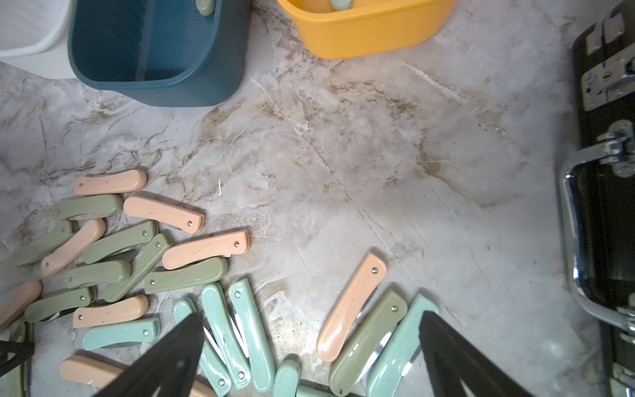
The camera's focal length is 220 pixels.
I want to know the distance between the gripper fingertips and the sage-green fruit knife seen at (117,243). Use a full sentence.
The sage-green fruit knife seen at (117,243) lies roughly 10.6 inches from the fingertips.
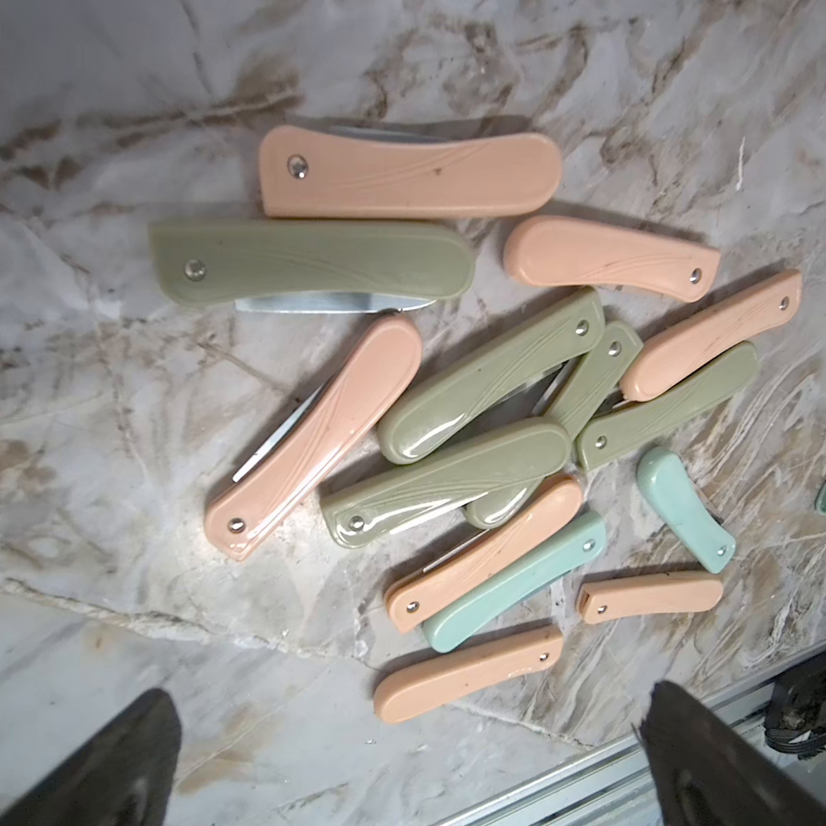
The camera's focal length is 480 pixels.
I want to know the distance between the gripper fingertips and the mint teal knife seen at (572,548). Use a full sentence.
The mint teal knife seen at (572,548) lies roughly 5.7 inches from the fingertips.
